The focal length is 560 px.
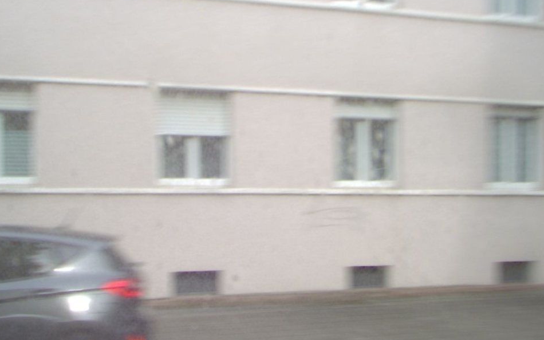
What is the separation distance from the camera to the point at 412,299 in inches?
386

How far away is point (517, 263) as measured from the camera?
1079 centimetres

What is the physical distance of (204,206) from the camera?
29.2 ft

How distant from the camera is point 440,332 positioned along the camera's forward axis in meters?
7.22

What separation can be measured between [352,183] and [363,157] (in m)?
0.49

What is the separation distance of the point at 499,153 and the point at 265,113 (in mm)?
4751

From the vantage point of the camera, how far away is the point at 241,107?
365 inches

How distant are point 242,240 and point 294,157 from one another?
5.25 ft

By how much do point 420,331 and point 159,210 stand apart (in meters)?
4.16

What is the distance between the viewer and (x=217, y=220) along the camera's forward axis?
8984 millimetres

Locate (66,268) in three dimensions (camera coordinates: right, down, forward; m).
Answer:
(-1.69, 0.78, 4.45)

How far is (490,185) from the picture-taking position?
427 inches

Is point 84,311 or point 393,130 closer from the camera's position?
point 84,311

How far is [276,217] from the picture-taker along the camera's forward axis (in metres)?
9.32

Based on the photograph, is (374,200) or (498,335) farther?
(374,200)

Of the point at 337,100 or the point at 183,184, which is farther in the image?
the point at 337,100

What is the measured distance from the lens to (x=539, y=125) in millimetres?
11315

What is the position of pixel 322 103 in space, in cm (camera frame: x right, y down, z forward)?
(83, -105, 974)

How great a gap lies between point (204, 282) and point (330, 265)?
2145 millimetres

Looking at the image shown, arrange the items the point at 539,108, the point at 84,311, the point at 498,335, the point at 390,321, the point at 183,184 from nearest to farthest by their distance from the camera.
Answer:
1. the point at 84,311
2. the point at 498,335
3. the point at 390,321
4. the point at 183,184
5. the point at 539,108

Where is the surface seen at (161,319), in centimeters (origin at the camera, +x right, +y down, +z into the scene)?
(-159, 207, 786)

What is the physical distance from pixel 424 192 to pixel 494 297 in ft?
7.01

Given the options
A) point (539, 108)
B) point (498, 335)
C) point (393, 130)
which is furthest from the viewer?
point (539, 108)
